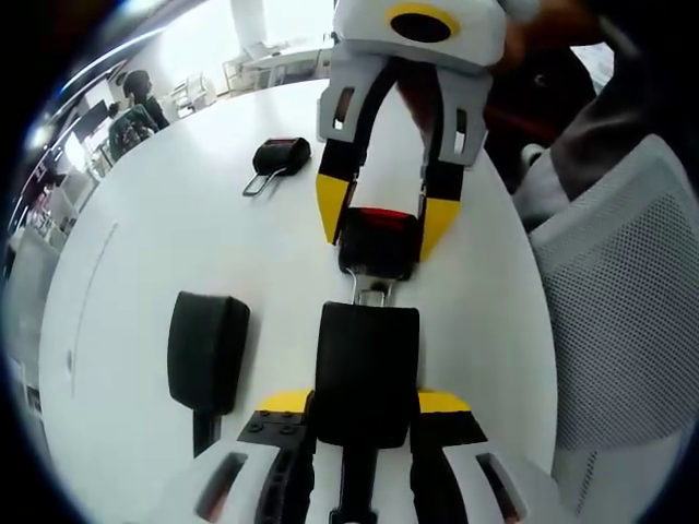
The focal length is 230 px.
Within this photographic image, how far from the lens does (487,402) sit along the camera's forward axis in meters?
0.115

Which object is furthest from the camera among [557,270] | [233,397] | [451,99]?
[557,270]

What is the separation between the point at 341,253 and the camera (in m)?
0.144

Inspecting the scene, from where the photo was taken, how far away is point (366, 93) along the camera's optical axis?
10.0cm

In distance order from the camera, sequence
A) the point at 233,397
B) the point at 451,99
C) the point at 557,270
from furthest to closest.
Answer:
1. the point at 557,270
2. the point at 233,397
3. the point at 451,99

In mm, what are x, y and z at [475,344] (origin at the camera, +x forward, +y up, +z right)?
(132, -43, 74)

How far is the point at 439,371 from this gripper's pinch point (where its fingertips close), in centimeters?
4.6

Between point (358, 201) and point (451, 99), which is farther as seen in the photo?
point (358, 201)

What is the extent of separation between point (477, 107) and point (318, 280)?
5.88 inches

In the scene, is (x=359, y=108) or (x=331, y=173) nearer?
(x=359, y=108)

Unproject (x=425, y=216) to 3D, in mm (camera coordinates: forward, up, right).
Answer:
(134, 37, 40)

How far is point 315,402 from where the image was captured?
0.310 ft

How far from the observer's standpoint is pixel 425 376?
0.125 meters

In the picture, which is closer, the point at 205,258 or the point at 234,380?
the point at 234,380

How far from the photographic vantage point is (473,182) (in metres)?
0.201

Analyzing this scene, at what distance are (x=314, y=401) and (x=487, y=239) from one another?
0.170 m

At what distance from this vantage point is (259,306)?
0.479ft

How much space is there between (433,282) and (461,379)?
0.067m

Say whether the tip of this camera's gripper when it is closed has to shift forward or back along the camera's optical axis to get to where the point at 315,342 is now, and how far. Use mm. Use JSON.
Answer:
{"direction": "forward", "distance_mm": 20}

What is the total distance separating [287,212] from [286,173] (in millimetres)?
53

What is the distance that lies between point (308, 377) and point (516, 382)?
0.136 metres

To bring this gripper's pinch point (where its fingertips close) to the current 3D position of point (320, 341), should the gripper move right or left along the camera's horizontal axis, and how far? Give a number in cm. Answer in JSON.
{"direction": "left", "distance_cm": 2.3}

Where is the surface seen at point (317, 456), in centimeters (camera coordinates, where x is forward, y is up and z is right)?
(10.3, -10.4, -2.5)

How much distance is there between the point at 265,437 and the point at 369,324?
0.224ft

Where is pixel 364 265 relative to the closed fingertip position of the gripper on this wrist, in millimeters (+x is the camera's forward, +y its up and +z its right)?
(27, 66, -1)

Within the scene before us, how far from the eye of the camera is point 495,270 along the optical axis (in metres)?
0.156

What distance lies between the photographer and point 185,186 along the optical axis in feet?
0.705
